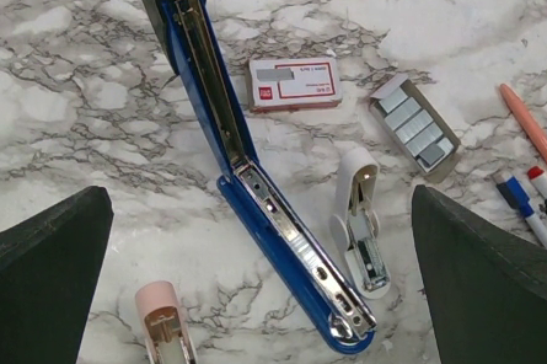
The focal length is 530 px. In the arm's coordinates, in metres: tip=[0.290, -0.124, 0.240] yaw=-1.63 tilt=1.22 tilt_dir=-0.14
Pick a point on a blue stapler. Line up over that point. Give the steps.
Blue stapler: at (332, 303)
Going straight down, the gripper lands at: (194, 267)
Offset right in the picture ≈ 0.089 m
Offset up in the picture ≈ -0.024 m
Picture right, in the arm's axes = (cos(yaw), sin(yaw)) = (cos(-1.63), sin(-1.63)) = (-0.059, -0.998)
Picture up, in the arm's axes = (-sin(yaw), cos(yaw)) = (0.998, -0.059)
Move = offset right × picture right + offset up × picture up = 0.089 × (-0.059, -0.998) + (-0.024) × (0.998, -0.059) = (-0.029, -0.087) m
New position = tip + move = (0.290, -0.124) + (-0.029, -0.087) = (0.261, -0.211) m
Distance to move = √((-0.029)² + (-0.087)²) = 0.092 m
Lined up before moving (within 0.02 m)? 0.092 ≥ 0.02, so no
